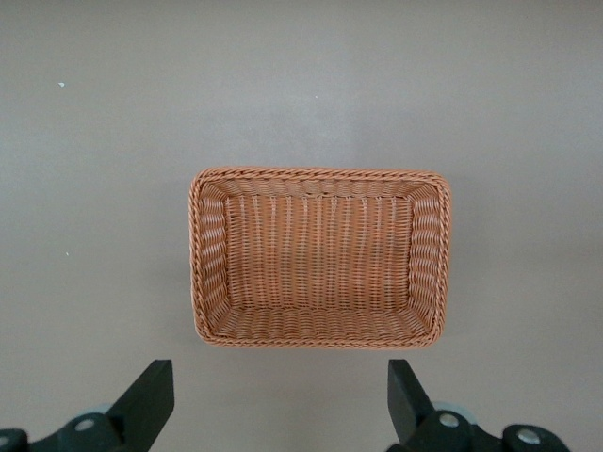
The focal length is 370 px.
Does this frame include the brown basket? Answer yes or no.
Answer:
yes
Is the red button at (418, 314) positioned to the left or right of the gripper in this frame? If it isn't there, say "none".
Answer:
none
